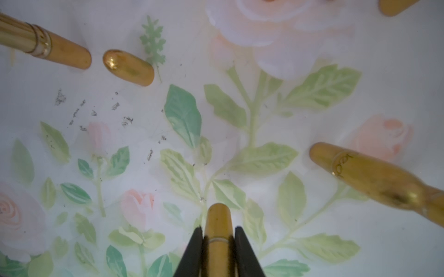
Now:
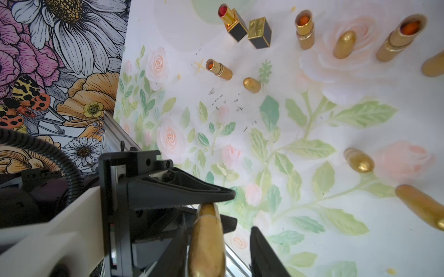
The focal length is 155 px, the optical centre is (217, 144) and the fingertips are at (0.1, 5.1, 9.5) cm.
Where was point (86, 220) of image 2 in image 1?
out of view
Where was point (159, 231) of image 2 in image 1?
out of view
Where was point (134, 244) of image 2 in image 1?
out of view
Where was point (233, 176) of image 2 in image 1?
[155, 239]
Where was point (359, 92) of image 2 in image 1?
[309, 55]
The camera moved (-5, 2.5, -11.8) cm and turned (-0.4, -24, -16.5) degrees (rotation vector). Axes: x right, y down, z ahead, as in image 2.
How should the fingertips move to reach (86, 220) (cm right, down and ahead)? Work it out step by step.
Same point in image 1: out of view, so can't triangulate
Depth ≈ 10.1 cm
Right of the camera ≈ -8.6 cm
Down from the camera ≈ 4.6 cm
From the fingertips = (right, down, depth) - fingertips = (-8.6, 4.6, 10.1) - (0.1, 5.1, 9.5) = (-8.7, -0.5, 0.6) cm
If I closed now, would that point be between the fingertips? no
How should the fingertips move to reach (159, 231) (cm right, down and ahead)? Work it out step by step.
Same point in image 1: out of view, so can't triangulate
Depth ≈ 12.6 cm
Right of the camera ≈ -4.7 cm
Down from the camera ≈ 6.5 cm
From the fingertips = (right, down, depth) - fingertips = (-4.7, 6.5, 12.6) - (0.1, 5.1, 9.5) = (-4.8, 1.4, 3.1) cm
If I closed now, would that point be between the fingertips? no
